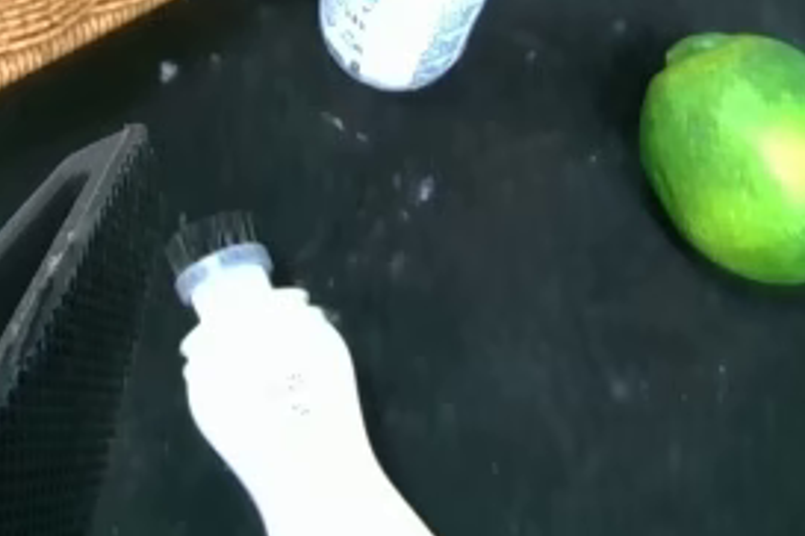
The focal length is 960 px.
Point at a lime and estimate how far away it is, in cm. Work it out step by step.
Location: (750, 136)
Opposite edges: (750, 36), (750, 278)
Size in pixels = 278 - 36 = 242 px
True size: about 7.5 cm
Distance from the camera = focal length * true size / size in pixels = 960 * 7.5 / 242 = 29.8 cm
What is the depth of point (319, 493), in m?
0.23
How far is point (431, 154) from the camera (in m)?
0.32
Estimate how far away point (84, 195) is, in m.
0.10
